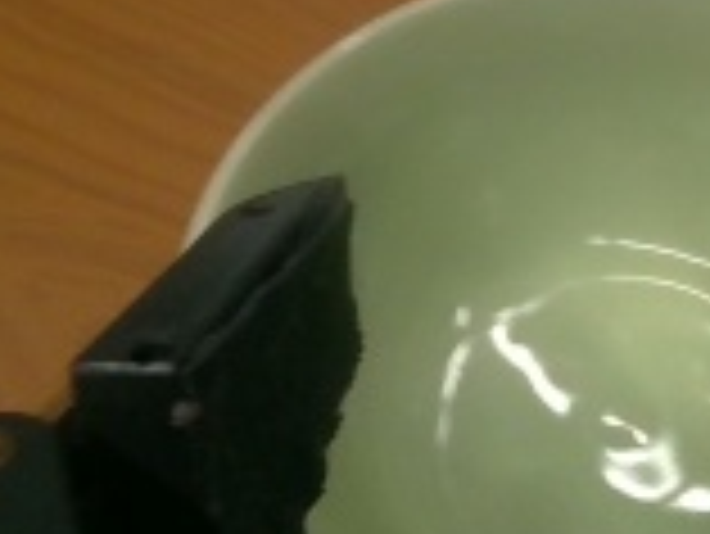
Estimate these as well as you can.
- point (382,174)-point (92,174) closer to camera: point (382,174)
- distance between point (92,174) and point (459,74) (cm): 11
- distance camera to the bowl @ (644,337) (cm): 18
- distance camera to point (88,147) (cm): 25
